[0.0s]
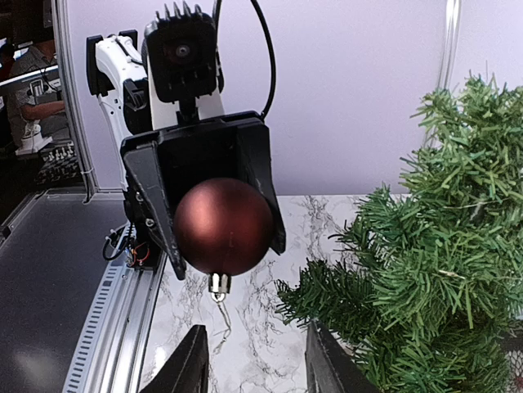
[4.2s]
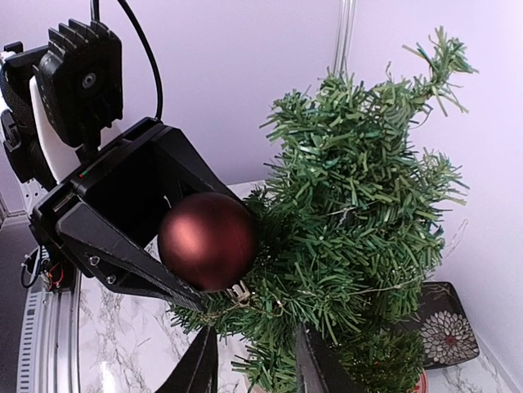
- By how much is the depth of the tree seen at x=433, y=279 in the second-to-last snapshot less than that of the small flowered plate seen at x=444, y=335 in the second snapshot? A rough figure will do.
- 30 centimetres
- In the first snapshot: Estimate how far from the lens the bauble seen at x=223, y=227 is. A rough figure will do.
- 12 centimetres
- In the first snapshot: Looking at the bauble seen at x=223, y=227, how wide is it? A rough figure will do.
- 5 centimetres
